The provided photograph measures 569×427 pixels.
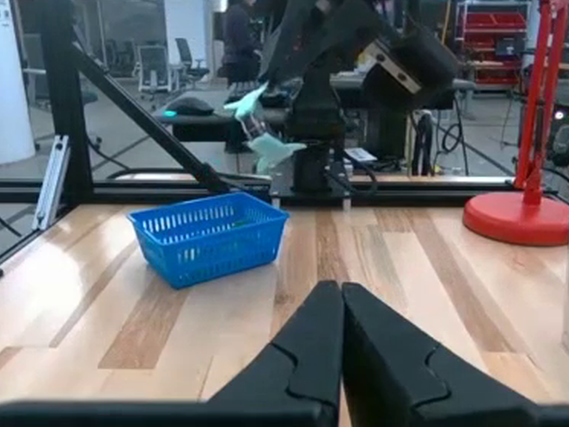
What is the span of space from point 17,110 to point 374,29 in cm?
387.7

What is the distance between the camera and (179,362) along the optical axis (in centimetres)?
39.8

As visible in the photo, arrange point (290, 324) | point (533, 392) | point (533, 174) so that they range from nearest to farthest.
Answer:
point (290, 324) < point (533, 392) < point (533, 174)

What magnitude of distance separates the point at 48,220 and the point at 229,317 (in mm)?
363

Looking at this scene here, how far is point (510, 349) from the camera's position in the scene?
404 mm

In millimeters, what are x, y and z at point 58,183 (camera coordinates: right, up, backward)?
(-322, 42, -716)

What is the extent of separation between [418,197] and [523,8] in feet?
13.297

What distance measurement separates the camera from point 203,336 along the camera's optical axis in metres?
0.430

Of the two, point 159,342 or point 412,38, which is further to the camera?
point 159,342

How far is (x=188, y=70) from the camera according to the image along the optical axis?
4.271m

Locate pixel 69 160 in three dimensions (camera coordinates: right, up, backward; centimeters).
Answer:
(-32.0, 7.8, -74.6)

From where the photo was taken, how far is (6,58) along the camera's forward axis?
3.473 metres

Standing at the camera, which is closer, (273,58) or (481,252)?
(273,58)

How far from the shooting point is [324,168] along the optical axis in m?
0.753

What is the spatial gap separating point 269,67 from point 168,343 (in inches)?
10.04

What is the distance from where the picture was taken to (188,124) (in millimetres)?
1153

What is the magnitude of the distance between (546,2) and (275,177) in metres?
0.442

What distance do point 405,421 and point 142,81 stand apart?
451.0 centimetres

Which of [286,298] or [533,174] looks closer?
[286,298]

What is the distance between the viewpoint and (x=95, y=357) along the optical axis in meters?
0.403

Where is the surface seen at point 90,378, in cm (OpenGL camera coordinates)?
(-14.7, -12.6, -37.8)

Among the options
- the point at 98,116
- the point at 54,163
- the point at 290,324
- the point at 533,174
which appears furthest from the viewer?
the point at 98,116

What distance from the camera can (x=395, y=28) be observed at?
12.60 inches
